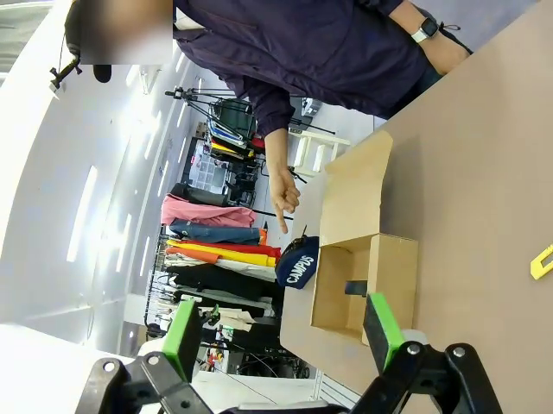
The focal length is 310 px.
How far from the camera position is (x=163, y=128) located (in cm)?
533.8

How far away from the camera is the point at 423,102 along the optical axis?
53.5 cm

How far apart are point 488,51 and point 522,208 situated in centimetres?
26.0

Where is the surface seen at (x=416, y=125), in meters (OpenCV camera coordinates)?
(0.271, -0.171, 0.555)

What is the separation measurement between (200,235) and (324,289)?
150.9cm

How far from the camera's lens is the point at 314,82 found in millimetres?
677

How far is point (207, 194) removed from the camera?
2316 millimetres

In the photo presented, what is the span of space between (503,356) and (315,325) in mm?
424

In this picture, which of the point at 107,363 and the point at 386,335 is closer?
the point at 107,363

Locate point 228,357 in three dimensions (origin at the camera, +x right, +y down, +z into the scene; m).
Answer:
(-0.510, 1.523, 3.042)

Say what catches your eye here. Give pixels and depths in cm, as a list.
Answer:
- yellow-and-black utility knife (541,260): 25.7 cm

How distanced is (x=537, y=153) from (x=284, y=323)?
95.4 cm

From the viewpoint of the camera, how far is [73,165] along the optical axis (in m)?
2.608

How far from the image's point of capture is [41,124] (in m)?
1.849

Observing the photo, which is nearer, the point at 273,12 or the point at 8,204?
the point at 273,12

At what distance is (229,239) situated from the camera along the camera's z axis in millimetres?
2109

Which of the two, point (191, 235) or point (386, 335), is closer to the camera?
point (386, 335)

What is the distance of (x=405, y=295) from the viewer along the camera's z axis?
18.59 inches
